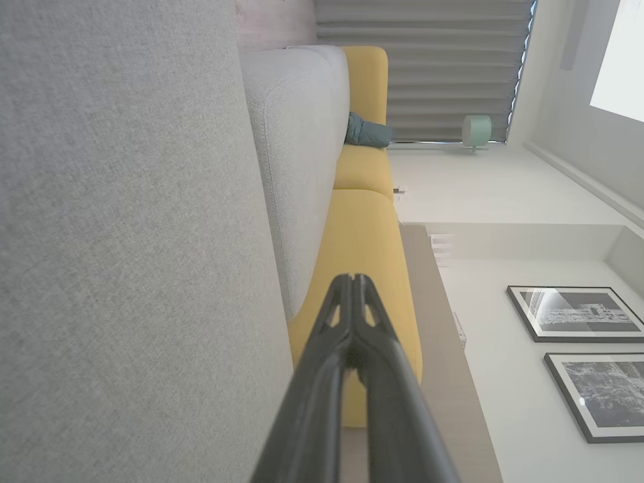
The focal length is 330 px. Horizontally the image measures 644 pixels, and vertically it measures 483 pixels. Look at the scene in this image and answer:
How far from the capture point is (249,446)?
343mm

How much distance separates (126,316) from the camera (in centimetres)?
18.2

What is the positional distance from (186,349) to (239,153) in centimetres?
19.9

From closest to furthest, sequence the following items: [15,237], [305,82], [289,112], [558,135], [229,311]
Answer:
[15,237] < [229,311] < [289,112] < [305,82] < [558,135]

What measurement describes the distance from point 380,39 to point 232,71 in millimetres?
3547

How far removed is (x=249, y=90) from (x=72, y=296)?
0.508 m

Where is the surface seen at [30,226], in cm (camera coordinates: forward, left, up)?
(13.4, 11.4, 0.6)

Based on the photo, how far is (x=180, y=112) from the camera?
0.234 metres

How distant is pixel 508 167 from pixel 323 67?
2.468m

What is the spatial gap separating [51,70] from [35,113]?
2.2 cm

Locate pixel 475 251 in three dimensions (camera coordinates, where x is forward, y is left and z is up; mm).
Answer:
(2122, -1030, -64)

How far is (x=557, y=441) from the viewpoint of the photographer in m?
1.104

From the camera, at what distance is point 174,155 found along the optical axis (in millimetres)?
225

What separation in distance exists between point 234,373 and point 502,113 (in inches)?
163.31

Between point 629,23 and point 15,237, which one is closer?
point 15,237

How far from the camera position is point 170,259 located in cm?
21.8

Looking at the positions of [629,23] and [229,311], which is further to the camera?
[629,23]

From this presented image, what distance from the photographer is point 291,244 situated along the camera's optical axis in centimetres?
72.5

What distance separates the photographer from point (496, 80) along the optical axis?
3.371 metres

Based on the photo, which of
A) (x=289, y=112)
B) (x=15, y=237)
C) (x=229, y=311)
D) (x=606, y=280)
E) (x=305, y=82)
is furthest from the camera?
(x=606, y=280)

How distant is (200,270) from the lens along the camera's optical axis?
0.836 feet

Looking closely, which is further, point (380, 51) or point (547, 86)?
point (547, 86)

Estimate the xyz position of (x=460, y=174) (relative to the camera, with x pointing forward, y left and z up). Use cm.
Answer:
(280.8, -121.7, 58.8)
